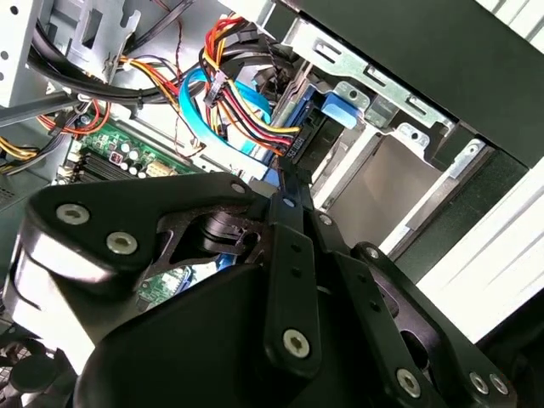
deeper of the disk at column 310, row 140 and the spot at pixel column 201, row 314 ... the disk at column 310, row 140
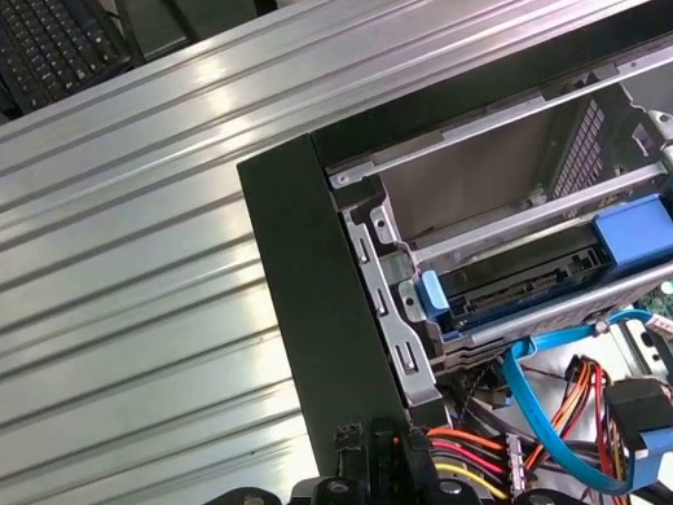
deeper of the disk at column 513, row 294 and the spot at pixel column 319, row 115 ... the spot at pixel column 319, row 115
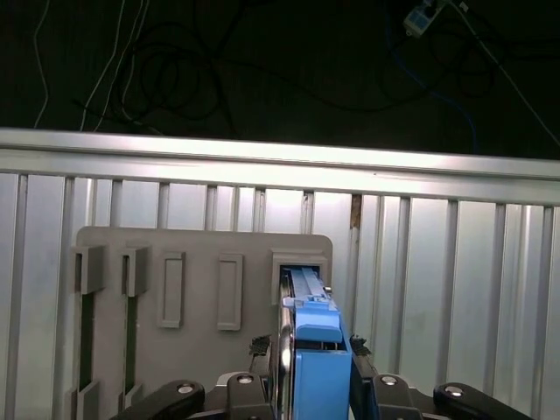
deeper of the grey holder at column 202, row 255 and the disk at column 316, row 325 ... the grey holder
